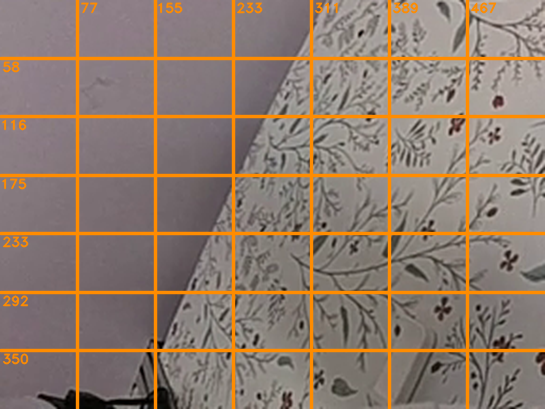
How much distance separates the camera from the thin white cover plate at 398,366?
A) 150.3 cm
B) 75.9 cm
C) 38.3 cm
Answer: C
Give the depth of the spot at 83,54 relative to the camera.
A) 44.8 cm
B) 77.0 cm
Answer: B
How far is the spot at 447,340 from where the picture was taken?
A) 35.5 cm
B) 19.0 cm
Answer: A
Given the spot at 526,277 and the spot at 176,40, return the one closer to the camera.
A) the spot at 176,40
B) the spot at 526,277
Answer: B
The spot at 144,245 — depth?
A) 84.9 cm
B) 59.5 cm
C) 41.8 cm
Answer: A
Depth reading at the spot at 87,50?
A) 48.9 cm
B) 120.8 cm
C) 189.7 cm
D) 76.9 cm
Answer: D
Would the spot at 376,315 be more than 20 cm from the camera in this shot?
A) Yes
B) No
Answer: A
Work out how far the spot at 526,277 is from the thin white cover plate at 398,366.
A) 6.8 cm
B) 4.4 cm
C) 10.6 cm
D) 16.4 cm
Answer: C
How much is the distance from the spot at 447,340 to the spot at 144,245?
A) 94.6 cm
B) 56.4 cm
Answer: B
